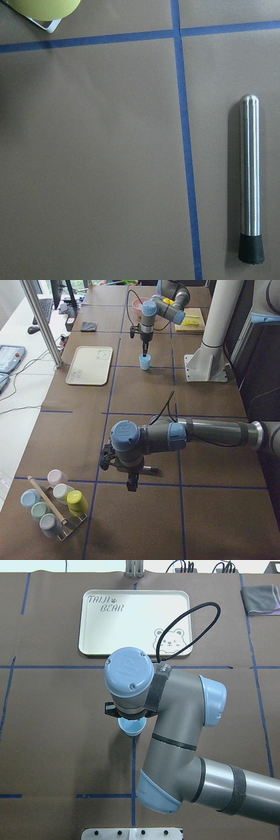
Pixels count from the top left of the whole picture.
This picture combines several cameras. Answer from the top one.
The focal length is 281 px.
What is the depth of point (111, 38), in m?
0.34
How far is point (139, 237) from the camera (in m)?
0.36
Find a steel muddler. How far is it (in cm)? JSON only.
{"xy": [249, 182], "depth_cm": 34.7}
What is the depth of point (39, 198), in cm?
35.4
